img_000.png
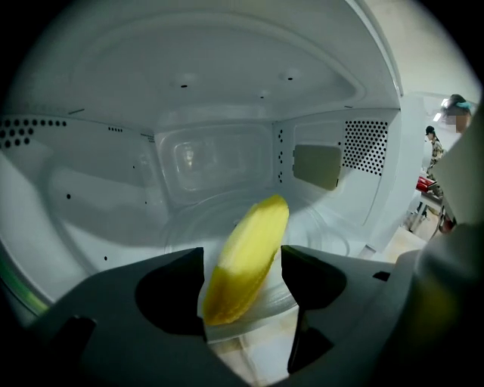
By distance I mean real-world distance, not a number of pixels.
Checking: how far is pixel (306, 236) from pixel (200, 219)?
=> 183 mm
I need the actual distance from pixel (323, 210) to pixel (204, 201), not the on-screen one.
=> 244 mm
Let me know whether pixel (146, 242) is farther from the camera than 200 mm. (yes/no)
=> no
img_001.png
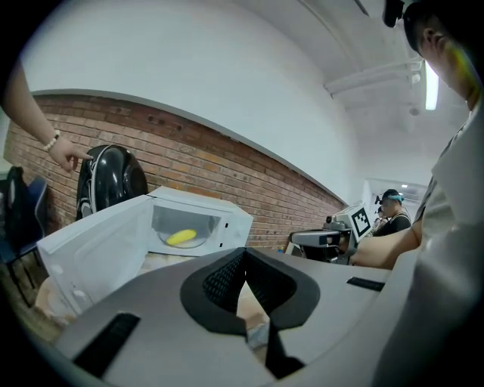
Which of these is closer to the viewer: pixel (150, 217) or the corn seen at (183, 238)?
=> pixel (150, 217)
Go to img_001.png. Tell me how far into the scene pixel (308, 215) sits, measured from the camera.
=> 1309 mm
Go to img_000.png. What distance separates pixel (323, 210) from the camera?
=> 175 mm
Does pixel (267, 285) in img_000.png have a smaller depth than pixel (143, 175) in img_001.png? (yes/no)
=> yes
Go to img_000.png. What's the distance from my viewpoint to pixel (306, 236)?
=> 147 mm
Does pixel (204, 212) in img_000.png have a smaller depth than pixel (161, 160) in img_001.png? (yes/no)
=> yes
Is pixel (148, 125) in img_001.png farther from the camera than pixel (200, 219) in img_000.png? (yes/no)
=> yes
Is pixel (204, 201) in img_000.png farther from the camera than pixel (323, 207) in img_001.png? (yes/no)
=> no
